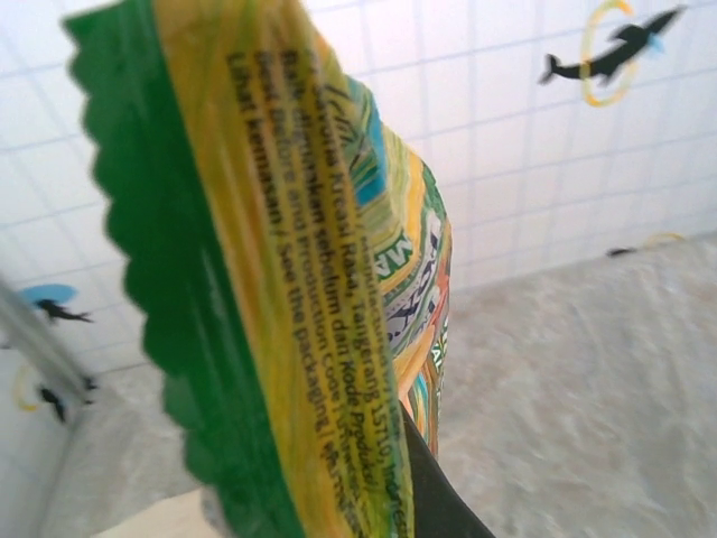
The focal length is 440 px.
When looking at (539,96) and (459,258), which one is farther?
(459,258)

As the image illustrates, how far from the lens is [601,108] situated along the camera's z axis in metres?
0.60

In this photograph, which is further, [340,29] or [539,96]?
[539,96]

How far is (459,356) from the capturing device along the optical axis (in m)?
0.64

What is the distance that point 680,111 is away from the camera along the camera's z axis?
2.034ft

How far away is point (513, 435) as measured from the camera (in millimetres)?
539

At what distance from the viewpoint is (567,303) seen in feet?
2.25

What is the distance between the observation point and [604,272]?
721 mm

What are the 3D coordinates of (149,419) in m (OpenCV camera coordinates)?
(-0.303, 0.216, 0.635)

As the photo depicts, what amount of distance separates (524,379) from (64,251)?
0.65 meters

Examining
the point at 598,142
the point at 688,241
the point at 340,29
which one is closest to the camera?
the point at 340,29

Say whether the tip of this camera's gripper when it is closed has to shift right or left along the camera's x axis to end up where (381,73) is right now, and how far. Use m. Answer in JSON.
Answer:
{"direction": "right", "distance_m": 0.028}

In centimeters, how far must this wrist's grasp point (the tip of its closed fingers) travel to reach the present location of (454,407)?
52.2

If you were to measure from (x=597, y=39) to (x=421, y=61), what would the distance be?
0.23 metres

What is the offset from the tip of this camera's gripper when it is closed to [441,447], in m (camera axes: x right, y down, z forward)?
(0.103, 0.185, 0.445)

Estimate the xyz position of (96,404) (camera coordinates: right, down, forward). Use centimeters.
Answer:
(-40.2, 20.5, 67.1)

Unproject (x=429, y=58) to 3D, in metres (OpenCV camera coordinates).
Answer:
(0.086, -0.253, 0.521)

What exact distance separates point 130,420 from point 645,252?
0.87m

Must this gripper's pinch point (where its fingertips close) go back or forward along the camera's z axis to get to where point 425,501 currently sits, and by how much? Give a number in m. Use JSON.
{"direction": "back", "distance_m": 0.039}

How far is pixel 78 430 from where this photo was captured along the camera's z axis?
63.8 centimetres

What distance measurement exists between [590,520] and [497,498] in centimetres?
9.4

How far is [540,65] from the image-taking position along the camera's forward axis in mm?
548

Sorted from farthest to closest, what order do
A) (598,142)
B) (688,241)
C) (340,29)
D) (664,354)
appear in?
(688,241)
(598,142)
(664,354)
(340,29)

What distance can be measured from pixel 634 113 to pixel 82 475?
90.7 cm

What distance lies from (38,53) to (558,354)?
721 mm

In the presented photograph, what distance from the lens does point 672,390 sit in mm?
551

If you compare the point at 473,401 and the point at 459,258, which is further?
the point at 459,258
